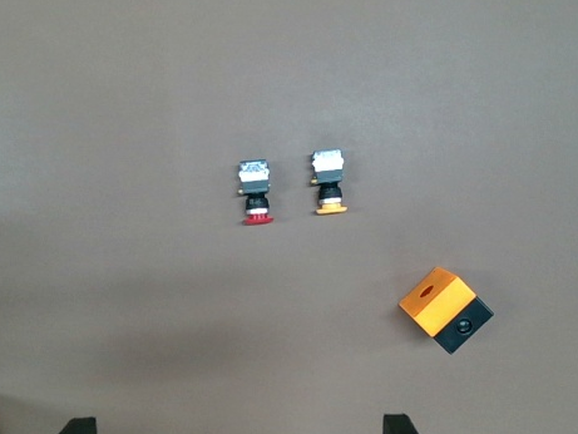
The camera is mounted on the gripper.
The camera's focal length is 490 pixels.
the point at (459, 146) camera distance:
25 inches.
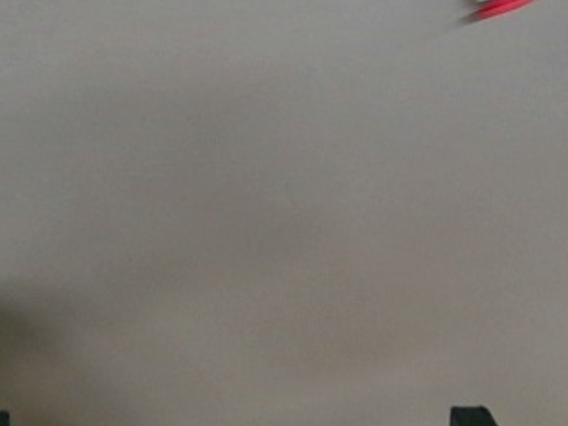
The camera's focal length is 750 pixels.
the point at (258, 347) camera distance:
23 inches.
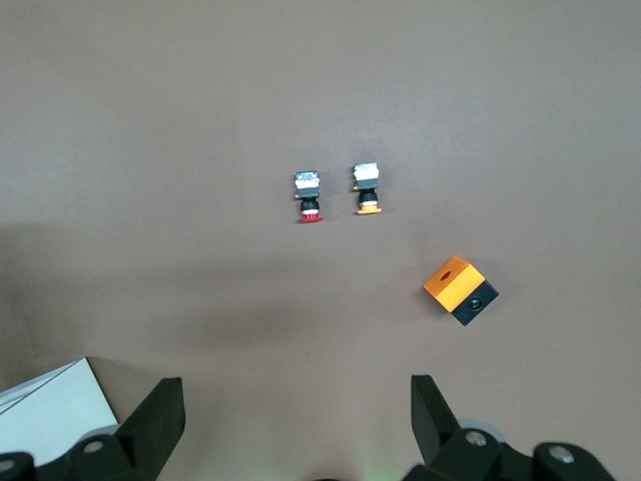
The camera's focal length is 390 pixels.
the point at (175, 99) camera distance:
24 inches.
